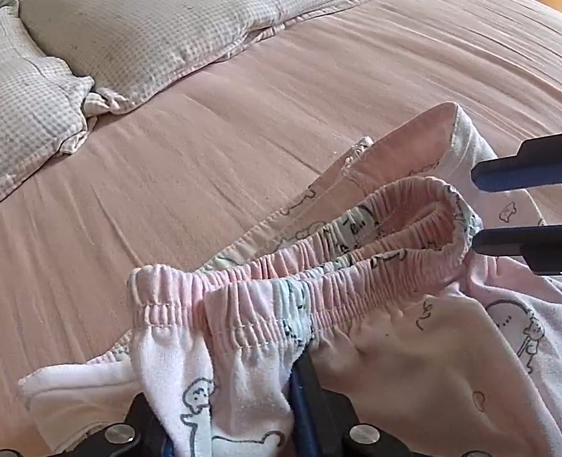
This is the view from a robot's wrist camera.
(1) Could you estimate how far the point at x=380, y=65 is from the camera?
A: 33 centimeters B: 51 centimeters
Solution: A
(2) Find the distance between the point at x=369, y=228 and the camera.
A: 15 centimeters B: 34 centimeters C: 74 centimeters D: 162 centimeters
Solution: A
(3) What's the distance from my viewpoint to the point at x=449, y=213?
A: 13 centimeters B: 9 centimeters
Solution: A
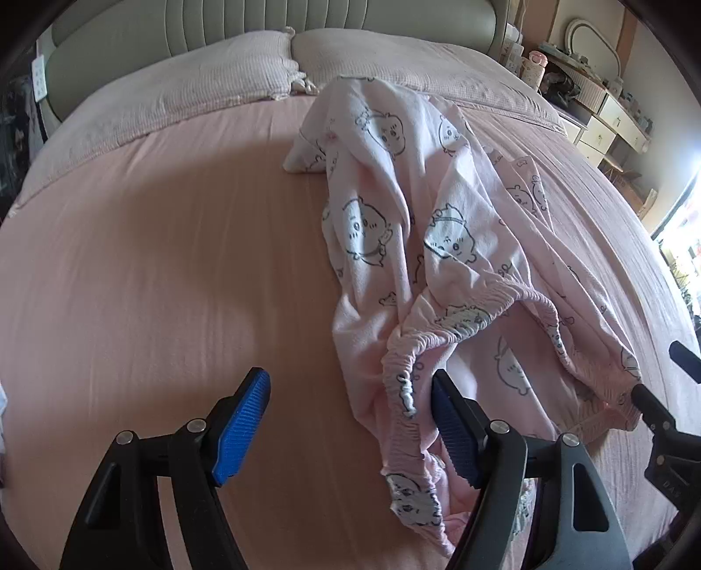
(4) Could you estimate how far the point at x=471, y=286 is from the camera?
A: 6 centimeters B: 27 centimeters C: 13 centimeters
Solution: C
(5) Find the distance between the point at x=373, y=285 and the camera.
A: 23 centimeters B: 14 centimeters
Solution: B
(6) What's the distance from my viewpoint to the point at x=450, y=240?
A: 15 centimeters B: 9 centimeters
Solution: A
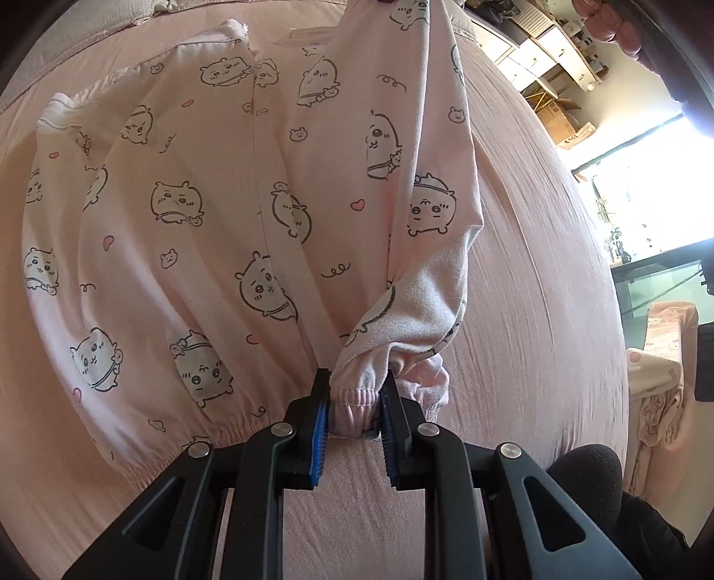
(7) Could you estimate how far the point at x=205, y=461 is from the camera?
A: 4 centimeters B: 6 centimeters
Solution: B
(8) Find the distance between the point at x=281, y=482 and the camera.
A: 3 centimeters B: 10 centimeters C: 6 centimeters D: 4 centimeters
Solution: C
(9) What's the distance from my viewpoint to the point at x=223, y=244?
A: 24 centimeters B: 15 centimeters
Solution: B
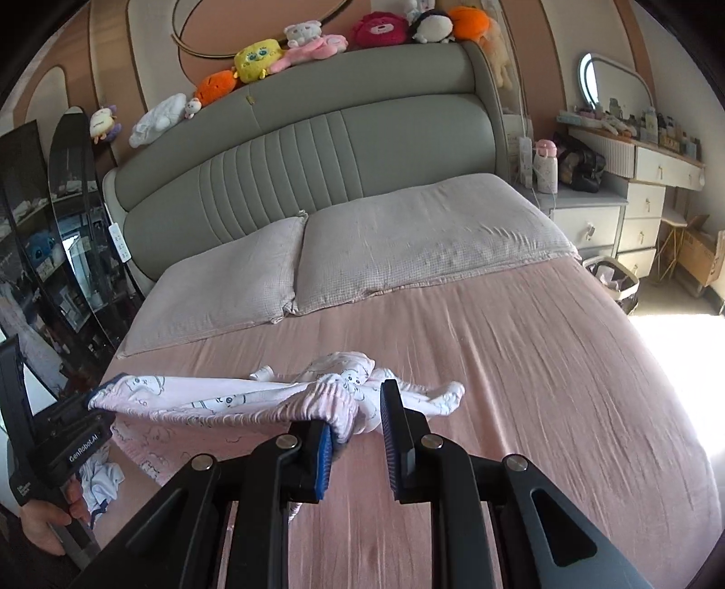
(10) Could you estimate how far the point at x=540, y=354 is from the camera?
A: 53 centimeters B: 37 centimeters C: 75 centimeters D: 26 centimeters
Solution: B
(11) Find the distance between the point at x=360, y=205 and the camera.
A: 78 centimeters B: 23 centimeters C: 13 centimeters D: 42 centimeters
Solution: A
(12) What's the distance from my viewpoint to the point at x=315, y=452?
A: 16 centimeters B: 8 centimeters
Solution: B
